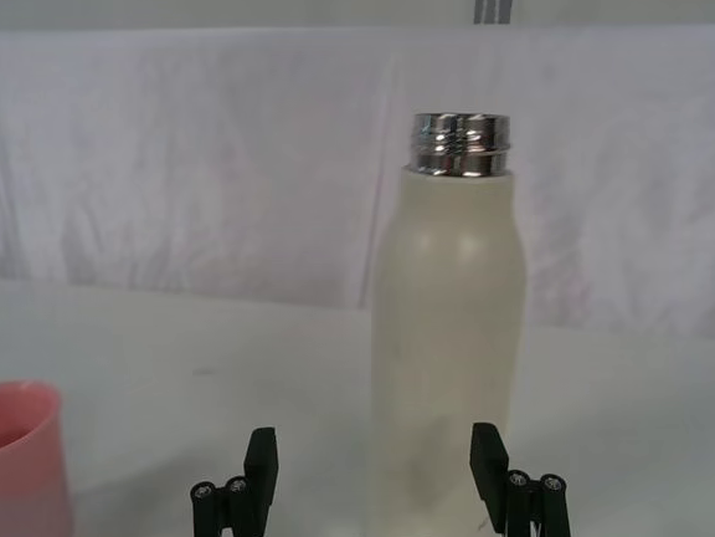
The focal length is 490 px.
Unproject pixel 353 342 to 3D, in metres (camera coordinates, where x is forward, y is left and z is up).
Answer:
(0.496, 0.005, -0.075)

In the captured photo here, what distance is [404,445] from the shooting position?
0.711ft

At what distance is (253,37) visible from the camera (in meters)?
0.556

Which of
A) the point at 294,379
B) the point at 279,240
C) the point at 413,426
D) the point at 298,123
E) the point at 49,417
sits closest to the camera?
the point at 413,426

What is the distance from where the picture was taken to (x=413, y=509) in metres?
0.224

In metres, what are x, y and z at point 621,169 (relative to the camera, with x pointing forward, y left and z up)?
(0.536, -0.288, 0.108)

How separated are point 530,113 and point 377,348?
417 mm

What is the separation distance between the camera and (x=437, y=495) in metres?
0.219

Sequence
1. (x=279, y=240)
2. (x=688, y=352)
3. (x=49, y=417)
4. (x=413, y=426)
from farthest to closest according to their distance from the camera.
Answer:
(x=279, y=240) > (x=688, y=352) > (x=49, y=417) > (x=413, y=426)

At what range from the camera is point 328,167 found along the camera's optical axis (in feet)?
1.912

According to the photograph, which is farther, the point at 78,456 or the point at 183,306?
the point at 183,306

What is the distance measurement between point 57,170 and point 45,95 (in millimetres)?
95

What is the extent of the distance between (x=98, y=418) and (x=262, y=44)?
422 millimetres

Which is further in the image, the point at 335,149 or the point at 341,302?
the point at 341,302

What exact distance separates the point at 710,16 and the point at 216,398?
0.795 m

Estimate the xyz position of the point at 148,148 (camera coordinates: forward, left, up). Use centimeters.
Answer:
(61.9, 26.5, 15.1)

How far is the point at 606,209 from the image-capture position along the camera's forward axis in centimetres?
55.1

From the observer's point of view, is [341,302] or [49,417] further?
[341,302]

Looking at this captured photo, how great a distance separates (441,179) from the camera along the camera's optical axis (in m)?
0.187

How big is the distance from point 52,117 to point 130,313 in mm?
288

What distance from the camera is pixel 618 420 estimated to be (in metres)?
0.374

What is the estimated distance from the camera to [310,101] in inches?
22.17

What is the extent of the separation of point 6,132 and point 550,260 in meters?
0.720
